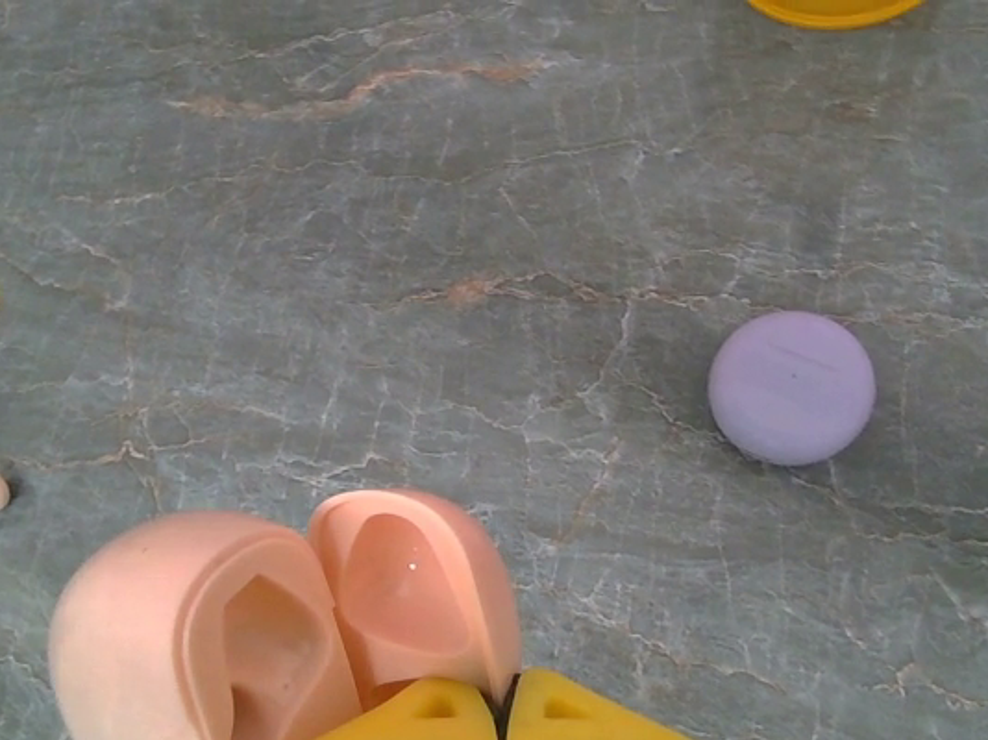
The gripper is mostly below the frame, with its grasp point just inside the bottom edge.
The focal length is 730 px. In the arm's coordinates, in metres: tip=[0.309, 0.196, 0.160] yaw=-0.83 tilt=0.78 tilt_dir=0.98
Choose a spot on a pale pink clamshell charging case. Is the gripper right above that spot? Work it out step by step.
Pale pink clamshell charging case: pixel (259, 666)
Where the gripper would land: (612, 679)
Error right in the picture ≈ -0.022 m
Error up in the picture ≈ 0.005 m
Picture right, in the arm's axes = (cos(yaw), sin(yaw)) = (cos(-0.83), sin(-0.83)) = (0.675, -0.738)
Picture up, in the arm's axes = (-sin(yaw), cos(yaw)) = (0.738, 0.675)
Move = error right · picture right + error up · picture up = -0.022 · (0.675, -0.738) + 0.005 · (0.738, 0.675) = (-0.011, 0.020) m
New position = tip + move = (0.309, 0.196) + (-0.011, 0.020) = (0.298, 0.216) m
Distance to move = √((-0.011)² + 0.020²) = 0.023 m
Lined up (within 0.02 m)? 0.023 ≥ 0.02, so no
